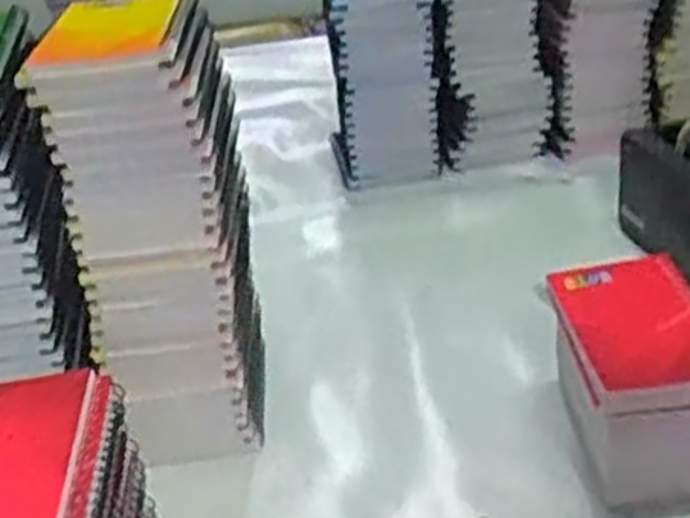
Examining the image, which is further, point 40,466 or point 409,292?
point 409,292

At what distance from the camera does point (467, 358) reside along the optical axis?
0.759 meters

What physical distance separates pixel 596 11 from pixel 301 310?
408 mm

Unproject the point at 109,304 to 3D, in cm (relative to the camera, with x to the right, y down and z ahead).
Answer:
(-14.3, 2.8, 62.1)

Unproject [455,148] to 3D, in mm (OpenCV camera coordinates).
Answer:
(106, -105, 968)

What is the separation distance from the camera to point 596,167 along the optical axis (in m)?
0.941

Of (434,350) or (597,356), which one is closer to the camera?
(597,356)

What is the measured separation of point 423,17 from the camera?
2.971 feet

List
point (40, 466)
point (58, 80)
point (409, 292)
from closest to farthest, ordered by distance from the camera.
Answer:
point (40, 466) → point (58, 80) → point (409, 292)

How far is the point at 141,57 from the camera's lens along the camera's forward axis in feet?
1.801

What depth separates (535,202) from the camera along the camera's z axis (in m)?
0.912

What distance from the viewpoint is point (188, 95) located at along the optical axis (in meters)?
0.563

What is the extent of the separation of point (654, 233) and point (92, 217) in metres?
0.461

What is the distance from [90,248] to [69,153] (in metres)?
0.061

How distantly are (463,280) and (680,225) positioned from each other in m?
0.177

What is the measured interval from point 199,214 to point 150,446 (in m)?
0.168

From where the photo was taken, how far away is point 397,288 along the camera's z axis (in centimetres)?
84.3

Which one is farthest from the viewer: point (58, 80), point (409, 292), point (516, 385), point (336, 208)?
point (336, 208)

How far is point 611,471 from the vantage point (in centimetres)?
57.6

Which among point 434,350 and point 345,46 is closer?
point 434,350

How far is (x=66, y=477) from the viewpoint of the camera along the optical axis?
0.397 m

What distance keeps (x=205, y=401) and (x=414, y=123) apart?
0.396 m

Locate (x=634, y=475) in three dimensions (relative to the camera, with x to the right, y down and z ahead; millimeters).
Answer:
(162, 121, 575)
